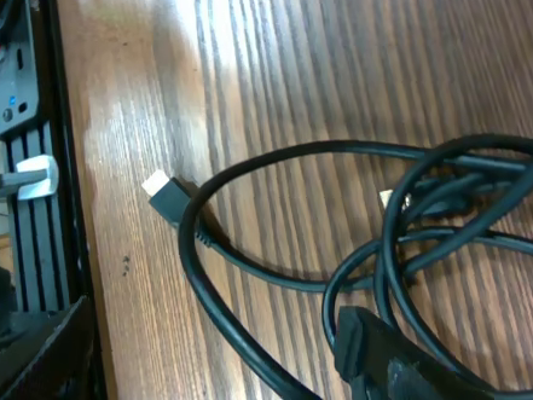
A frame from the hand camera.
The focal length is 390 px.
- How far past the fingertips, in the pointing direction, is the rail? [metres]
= 0.181
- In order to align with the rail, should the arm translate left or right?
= left
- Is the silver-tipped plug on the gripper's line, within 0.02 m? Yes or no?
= no
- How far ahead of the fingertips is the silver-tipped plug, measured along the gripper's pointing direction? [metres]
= 0.126
